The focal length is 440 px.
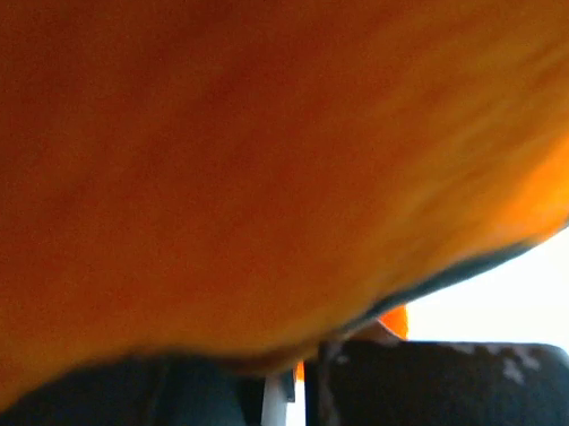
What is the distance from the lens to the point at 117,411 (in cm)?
3.1

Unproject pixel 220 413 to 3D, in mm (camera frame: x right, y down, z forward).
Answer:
(-7, 23, 51)

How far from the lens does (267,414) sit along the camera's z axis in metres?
0.066

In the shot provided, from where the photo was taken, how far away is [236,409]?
0.189 feet

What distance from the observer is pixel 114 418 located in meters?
0.031

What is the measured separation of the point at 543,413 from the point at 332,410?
1.5 centimetres

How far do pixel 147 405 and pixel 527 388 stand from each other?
27mm

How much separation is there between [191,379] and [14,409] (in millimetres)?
13

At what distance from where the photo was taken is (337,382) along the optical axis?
3.2 centimetres

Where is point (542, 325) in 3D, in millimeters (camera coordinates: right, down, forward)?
(111, 49, 182)

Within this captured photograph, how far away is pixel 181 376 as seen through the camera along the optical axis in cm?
3.8

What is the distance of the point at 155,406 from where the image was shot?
0.033 metres

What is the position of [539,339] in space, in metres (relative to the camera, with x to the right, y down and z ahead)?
(0.111, 0.056, 0.186)

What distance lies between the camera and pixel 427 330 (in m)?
0.183

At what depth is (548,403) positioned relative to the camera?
1.15 inches

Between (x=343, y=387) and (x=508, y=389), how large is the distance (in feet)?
0.038
